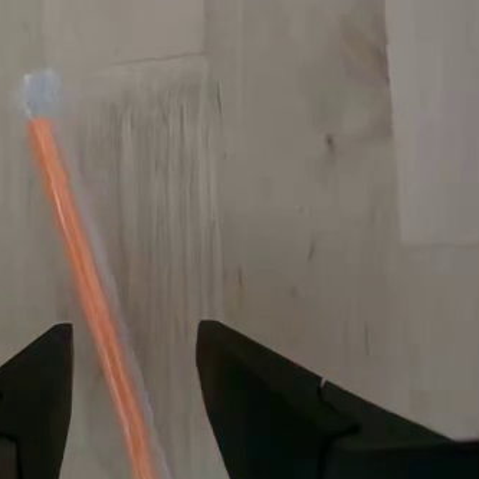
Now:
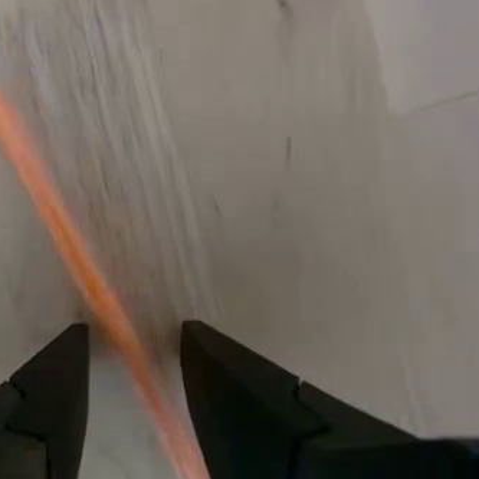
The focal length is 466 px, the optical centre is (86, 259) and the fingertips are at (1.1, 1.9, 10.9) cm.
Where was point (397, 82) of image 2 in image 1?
[412, 221]
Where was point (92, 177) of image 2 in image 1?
[148, 231]
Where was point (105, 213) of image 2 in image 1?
[151, 259]
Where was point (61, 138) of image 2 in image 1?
[130, 198]
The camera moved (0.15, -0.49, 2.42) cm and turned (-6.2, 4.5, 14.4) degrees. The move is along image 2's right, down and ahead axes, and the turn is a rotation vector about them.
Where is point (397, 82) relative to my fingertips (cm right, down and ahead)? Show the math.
Same point in image 1: (412, 221)
Lens distortion: small
Without the rotation = (412, 221) rotated by (6.2, -4.5, -14.4) degrees = (342, 99)
Shift in x = 342 − 397 = -55 px
Pixels from centre = 342 − 86 = 256 px
Depth = (focal length × move right − pixels from centre × move ahead) ÷ shift = (466 × 0.15 − 256 × 2.42) ÷ (-55) = (69.9 − 619.52) ÷ (-55) = -549.62 ÷ (-55) = 10.0 cm
Right of the camera = (x − centre x) × depth ÷ focal length = (397 − 86) × 10.0 ÷ 466 = 6.7 cm
Down from the camera = (y − centre y) × depth ÷ focal length = (82 − 259) × 10.0 ÷ 466 = -3.8 cm
From the fingertips = (right, down, depth) − fingertips = (6.7, -3.8, 10.0) − (1.1, 1.9, 10.9) = (5.6, -5.7, -0.9) cm
Between the fingers? no
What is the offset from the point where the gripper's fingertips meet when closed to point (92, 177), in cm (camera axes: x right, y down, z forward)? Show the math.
Same point in image 1: (148, 231)
Lens distortion: small
Without the rotation = (148, 231) rotated by (6.2, -4.5, -14.4) degrees = (97, 171)
Shift in y = 171 − 177 = -6 px, too small to triangulate
Depth by eye ≈ 10.0 cm
Right of the camera = (x − centre x) × depth ÷ focal length = (92 − 86) × 10.0 ÷ 466 = 0.1 cm
Down from the camera = (y − centre y) × depth ÷ focal length = (177 − 259) × 10.0 ÷ 466 = -1.8 cm
From the fingertips = (right, down, depth) − fingertips = (0.1, -1.8, 10.0) − (1.1, 1.9, 10.9) = (-1.0, -3.7, -0.9) cm
Between the fingers? no
